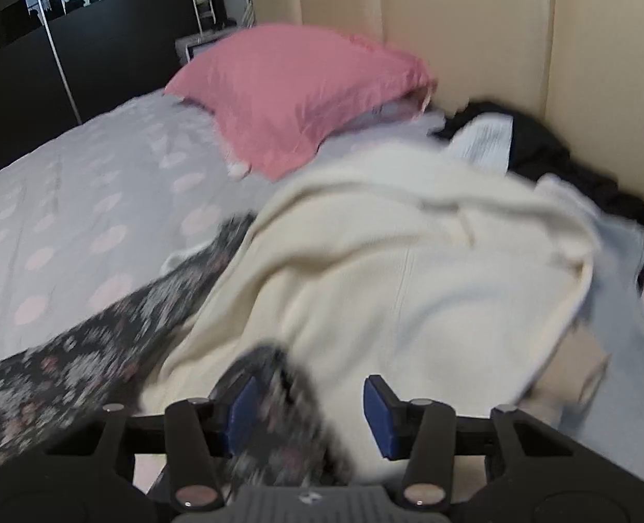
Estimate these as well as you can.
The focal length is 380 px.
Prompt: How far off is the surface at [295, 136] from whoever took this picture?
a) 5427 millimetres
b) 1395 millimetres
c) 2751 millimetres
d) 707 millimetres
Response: d

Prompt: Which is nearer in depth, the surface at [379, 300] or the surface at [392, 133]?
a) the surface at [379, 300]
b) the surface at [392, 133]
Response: a

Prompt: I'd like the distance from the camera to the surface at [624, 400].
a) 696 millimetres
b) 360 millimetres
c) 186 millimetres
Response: c

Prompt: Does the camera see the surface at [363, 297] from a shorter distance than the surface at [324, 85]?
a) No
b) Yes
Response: b

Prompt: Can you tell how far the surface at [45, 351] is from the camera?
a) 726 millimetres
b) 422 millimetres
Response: b

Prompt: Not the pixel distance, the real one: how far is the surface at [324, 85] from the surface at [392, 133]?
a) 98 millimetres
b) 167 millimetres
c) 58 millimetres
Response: b

